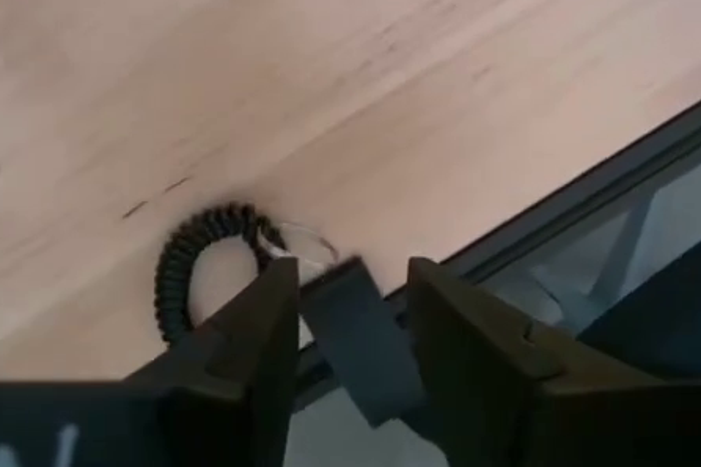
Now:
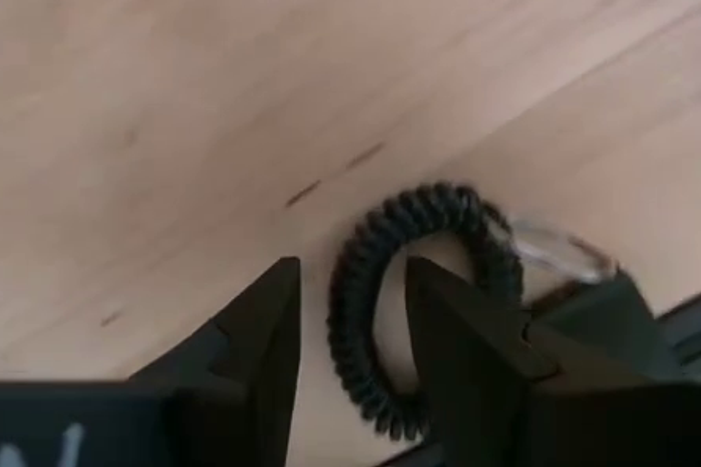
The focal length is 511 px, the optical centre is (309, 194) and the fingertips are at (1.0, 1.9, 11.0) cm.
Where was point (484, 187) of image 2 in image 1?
[260, 206]
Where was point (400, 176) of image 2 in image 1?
[203, 198]
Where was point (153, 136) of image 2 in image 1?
[13, 169]
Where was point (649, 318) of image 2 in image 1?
[379, 298]
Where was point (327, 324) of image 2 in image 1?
[155, 303]
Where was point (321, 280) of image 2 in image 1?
[148, 272]
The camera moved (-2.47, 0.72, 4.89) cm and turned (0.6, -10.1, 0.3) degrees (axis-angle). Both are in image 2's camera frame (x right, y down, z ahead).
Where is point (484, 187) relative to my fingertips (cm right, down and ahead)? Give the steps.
Match in image 1: (260, 206)
Lens distortion: small
Without the rotation = (260, 206) rotated by (-0.6, 10.1, -0.3) degrees = (350, 211)
Parallax in x = 350 - 484 = -134 px
Pixels from centre = 350 - 309 = 41 px
Depth = (focal length × move right - pixels from centre × move ahead) / parallax = (511 × (-2.47) - 41 × 4.89) / (-134) = (-1262.17 - 200.49) / (-134) = -1462.66 / (-134) = 10.9 cm
Right of the camera = (x - centre x) × depth / focal length = (484 - 309) × 10.9 / 511 = 3.7 cm
Down from the camera = (y - centre y) × depth / focal length = (187 - 194) × 10.9 / 511 = -0.1 cm
From the fingertips = (right, down, depth) - fingertips = (3.7, -0.1, 10.9) - (1.0, 1.9, 11.0) = (2.7, -2.0, -0.1) cm
Between the fingers? no
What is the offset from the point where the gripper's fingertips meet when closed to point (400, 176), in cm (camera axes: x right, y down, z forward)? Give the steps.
Match in image 1: (203, 198)
Lens distortion: small
Without the rotation = (203, 198) rotated by (-0.6, 10.1, -0.3) degrees = (295, 204)
Parallax in x = 295 - 400 = -105 px
Pixels from centre = 295 - 309 = -14 px
Depth = (focal length × move right - pixels from centre × move ahead) / parallax = (511 × (-2.47) - (-14) × 4.89) / (-105) = (-1262.17 - (-68.46)) / (-105) = -1193.71 / (-105) = 11.4 cm
Right of the camera = (x - centre x) × depth / focal length = (400 - 309) × 11.4 / 511 = 2.0 cm
Down from the camera = (y - centre y) × depth / focal length = (176 - 194) × 11.4 / 511 = -0.4 cm
From the fingertips = (right, down, depth) - fingertips = (2.0, -0.4, 11.4) - (1.0, 1.9, 11.0) = (1.0, -2.3, 0.4) cm
Between the fingers? no
